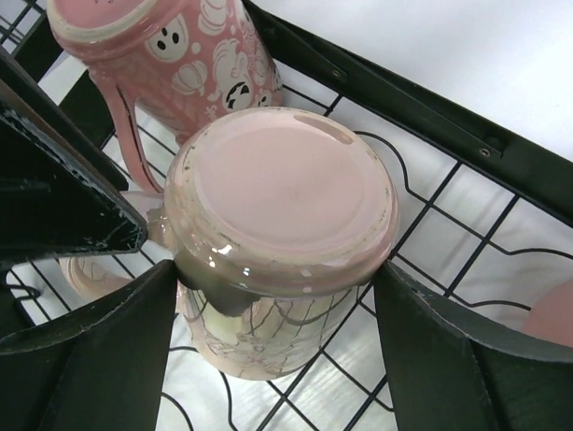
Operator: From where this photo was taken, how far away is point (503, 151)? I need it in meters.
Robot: 0.184 m
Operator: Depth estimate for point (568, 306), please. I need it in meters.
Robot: 0.167 m
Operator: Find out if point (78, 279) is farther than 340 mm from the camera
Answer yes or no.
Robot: No
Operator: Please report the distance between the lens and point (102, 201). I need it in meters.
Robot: 0.111 m
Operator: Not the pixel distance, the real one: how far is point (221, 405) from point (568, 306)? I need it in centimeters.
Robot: 19.7 cm
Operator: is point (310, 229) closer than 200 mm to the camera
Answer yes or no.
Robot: Yes
